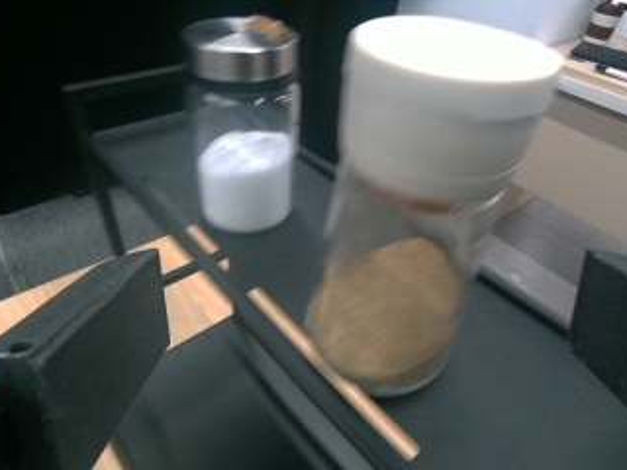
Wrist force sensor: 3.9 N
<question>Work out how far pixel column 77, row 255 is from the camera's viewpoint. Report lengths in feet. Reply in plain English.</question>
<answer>Maybe 4.9 ft.</answer>
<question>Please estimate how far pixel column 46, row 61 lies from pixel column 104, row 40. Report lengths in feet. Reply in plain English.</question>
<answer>roughly 0.6 ft</answer>
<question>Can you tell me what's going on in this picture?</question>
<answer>Two clear jars, one holding a white substance and the other a brown powder, stand on a dark shelf between the dark fingers of a gripper.</answer>
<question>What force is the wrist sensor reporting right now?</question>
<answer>The wrist sensor is reporting 3.9 N.</answer>
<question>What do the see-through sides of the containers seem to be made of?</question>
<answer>Clear glass or plastic</answer>
